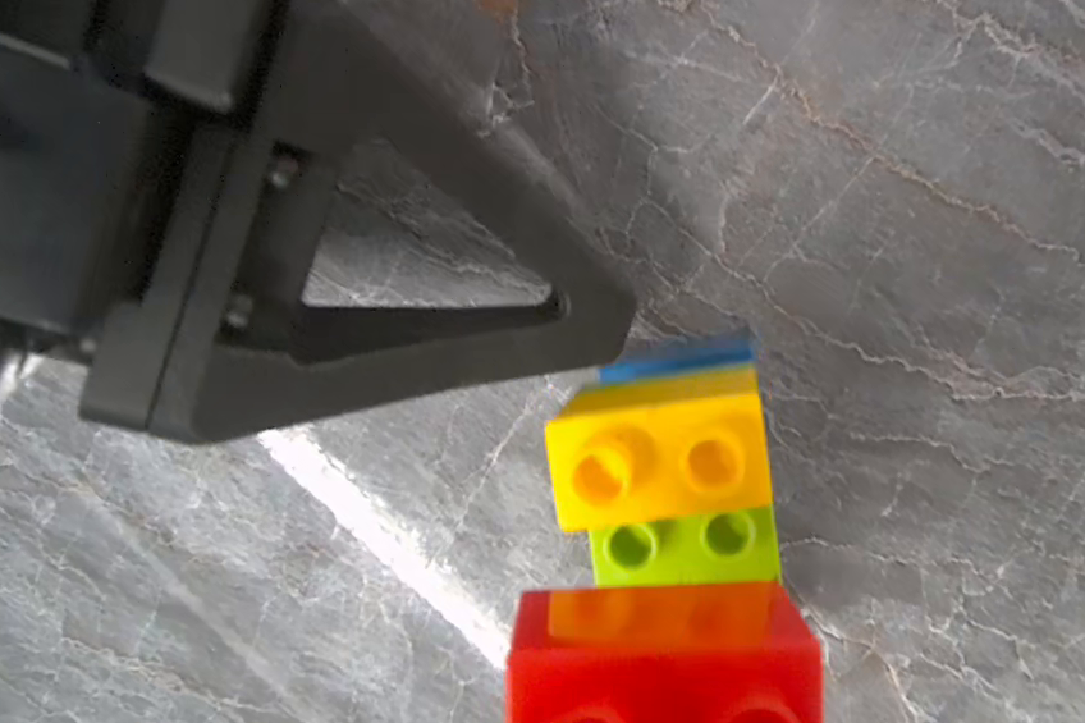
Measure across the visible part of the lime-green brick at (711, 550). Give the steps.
Actual size ~ 2.8 cm
Endpoints: (594, 566), (776, 542)
Size in pixels = sqrt((776 - 594)**2 + (566 - 542)**2) = 184 px
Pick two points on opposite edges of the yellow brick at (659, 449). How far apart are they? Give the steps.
Actual size ~ 3.1 cm
Endpoints: (549, 464), (764, 435)
Size in pixels = sqrt((764 - 549)**2 + (464 - 435)**2) = 217 px
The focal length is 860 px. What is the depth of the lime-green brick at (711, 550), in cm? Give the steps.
Distance = focal length * actual size / size in pixels = 860 * 2.8 / 184 = 13.1 cm
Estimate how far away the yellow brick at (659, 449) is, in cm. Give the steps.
Distance = focal length * actual size / size in pixels = 860 * 3.1 / 217 = 12.3 cm
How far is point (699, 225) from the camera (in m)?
0.19
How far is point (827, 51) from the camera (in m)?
0.18
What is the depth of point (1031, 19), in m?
0.18
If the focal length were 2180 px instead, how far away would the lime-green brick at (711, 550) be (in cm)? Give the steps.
Distance = focal length * actual size / size in pixels = 2180 * 2.8 / 184 = 33.2 cm
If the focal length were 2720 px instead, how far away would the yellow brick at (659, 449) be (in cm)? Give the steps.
Distance = focal length * actual size / size in pixels = 2720 * 3.1 / 217 = 38.9 cm
